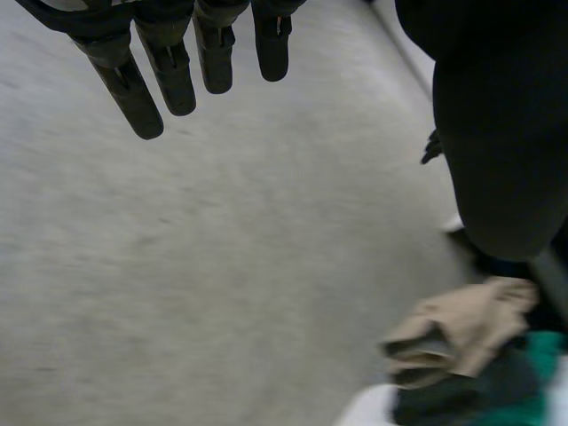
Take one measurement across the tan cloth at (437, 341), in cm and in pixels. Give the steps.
Real span: about 22.1 cm
Edges: (389, 357), (522, 314)
Span in the image = sqrt((522 - 389)^2 + (357 - 314)^2) = 140 px
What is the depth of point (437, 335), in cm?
52.4
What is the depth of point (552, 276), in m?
1.419
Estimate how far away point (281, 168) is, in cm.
109.0
